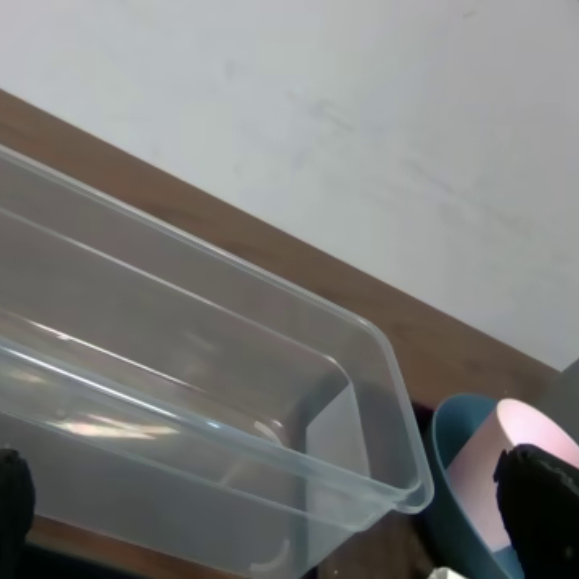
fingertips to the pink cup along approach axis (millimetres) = 207
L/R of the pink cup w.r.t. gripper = right
